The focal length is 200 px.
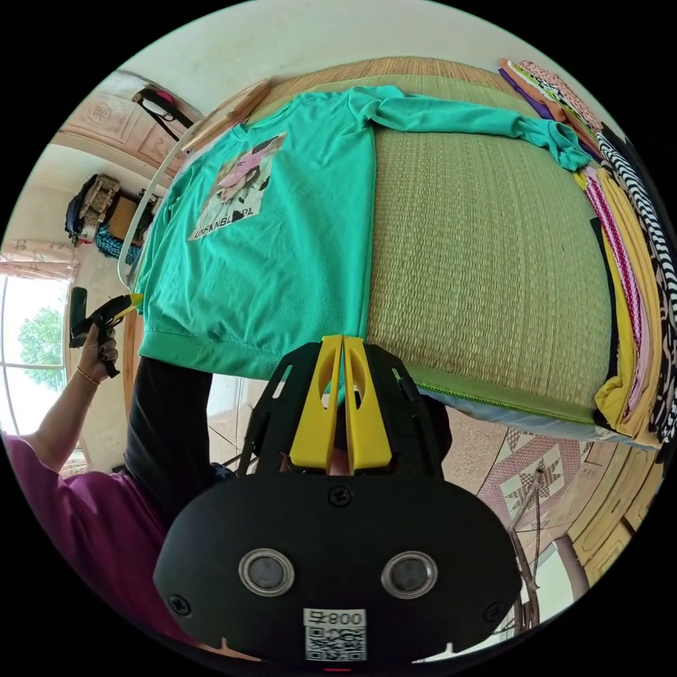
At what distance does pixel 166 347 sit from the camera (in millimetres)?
282

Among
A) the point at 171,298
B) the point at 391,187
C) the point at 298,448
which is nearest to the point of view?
the point at 298,448

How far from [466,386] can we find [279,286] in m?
0.206

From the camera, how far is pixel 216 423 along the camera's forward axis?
1058 mm

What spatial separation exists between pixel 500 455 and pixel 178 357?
3.317 feet

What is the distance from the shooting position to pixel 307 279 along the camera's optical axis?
19.6 centimetres

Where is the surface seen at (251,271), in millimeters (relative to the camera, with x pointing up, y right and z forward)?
(92, -112, 225)

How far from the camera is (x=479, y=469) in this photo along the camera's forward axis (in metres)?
0.558

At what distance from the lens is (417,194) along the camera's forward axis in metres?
0.166

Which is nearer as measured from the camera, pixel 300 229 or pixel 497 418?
pixel 497 418

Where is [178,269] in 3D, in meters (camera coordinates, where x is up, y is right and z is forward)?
(0.150, -0.322, 0.300)

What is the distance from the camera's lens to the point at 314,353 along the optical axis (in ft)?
0.335

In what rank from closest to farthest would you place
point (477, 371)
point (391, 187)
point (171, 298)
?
point (477, 371) < point (391, 187) < point (171, 298)

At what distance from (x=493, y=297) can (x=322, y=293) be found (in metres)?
0.158

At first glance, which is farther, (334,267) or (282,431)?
(334,267)

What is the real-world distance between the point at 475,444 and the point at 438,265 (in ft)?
2.384

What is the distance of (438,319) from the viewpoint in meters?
0.154

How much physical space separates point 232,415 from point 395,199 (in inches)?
47.57

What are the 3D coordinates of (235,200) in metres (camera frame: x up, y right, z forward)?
(0.249, -0.183, 0.262)

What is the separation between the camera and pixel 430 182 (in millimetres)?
162

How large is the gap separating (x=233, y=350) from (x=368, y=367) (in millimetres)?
215

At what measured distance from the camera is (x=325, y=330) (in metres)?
0.183

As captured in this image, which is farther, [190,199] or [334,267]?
[190,199]
